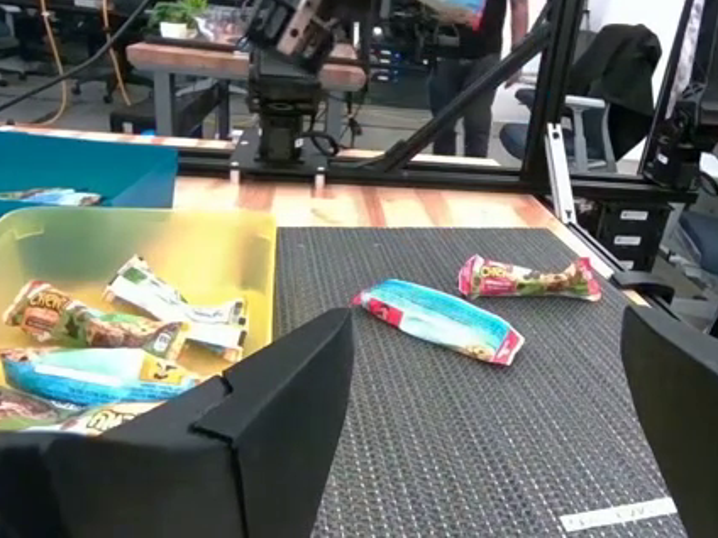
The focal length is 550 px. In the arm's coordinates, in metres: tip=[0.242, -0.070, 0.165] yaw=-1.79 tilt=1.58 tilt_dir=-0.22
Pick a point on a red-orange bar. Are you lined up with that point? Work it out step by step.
Red-orange bar: pixel (527, 281)
Spot straight below the gripper: below the image
Offset right in the image ≈ 0.088 m
Offset up in the image ≈ 0.360 m
Image right, in the arm's axes = (cos(yaw), sin(yaw)) = (cos(-1.79), sin(-1.79)) = (-0.217, -0.976)
Image up, in the arm's axes = (-sin(yaw), cos(yaw)) = (0.976, -0.217)
Move = offset right · image right + offset up · image up = 0.088 · (-0.217, -0.976) + 0.360 · (0.976, -0.217) = (0.332, -0.164) m
Goal = tip + move = (0.242, -0.070) + (0.332, -0.164) = (0.574, -0.234) m
Length of the move = √(0.332² + (-0.164)²) = 0.370 m
Lined up (within 0.02 m)? 0.370 ≥ 0.02, so no
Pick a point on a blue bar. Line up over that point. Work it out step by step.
Blue bar: pixel (439, 318)
Spot straight below the gripper: below the image
Offset right in the image ≈ 0.008 m
Offset up in the image ≈ 0.281 m
Image right, in the arm's axes = (cos(yaw), sin(yaw)) = (cos(-1.79), sin(-1.79)) = (-0.217, -0.976)
Image up, in the arm's axes = (-sin(yaw), cos(yaw)) = (0.976, -0.217)
Move = offset right · image right + offset up · image up = 0.008 · (-0.217, -0.976) + 0.281 · (0.976, -0.217) = (0.273, -0.069) m
Goal = tip + move = (0.242, -0.070) + (0.273, -0.069) = (0.515, -0.139) m
Length of the move = √(0.273² + (-0.069)²) = 0.282 m
Lined up to begin with (within 0.02 m)? 0.282 ≥ 0.02, so no
